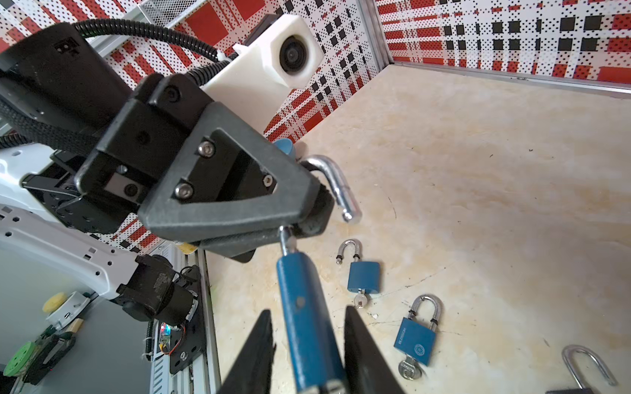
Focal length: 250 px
**what is distance between the spot at (268,214) and the spot at (580,197)
Measure in centimetres. Format: JSON**
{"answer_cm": 41.1}

**How far away from the viewer does the spot at (580,197) sit in centimetres? Format: JSON**
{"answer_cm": 32.1}

**The spot at (268,214) closer than the spot at (199,80)? Format: JSON**
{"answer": true}

**From the camera, how far is the spot at (375,305) in centimetres? Format: JSON**
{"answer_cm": 35.6}

